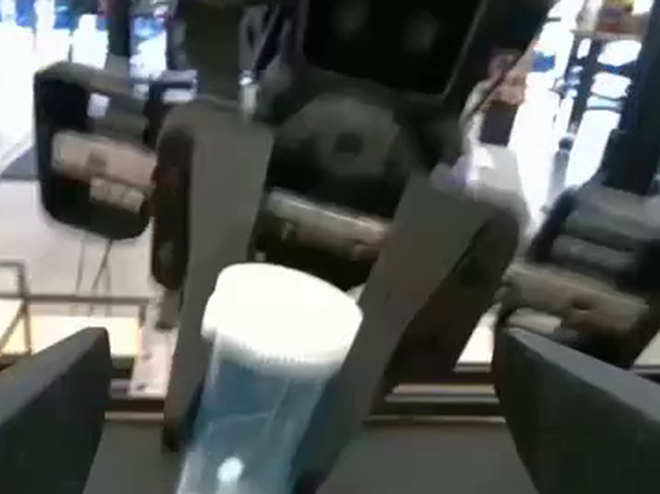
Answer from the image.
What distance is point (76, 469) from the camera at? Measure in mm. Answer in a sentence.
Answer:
The depth of point (76, 469) is 87 mm.
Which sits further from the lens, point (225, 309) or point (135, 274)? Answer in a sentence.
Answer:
Between point (135, 274) and point (225, 309), the object deeper in the scene is point (135, 274).
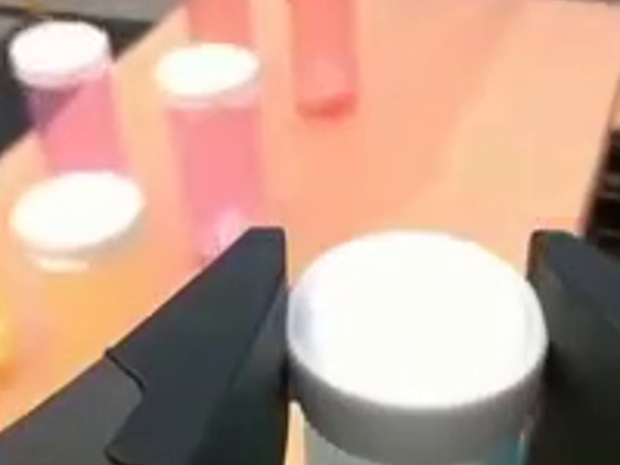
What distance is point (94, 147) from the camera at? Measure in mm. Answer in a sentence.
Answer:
The depth of point (94, 147) is 291 mm.
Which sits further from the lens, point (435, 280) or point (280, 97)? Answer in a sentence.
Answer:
Between point (280, 97) and point (435, 280), the object deeper in the scene is point (280, 97).
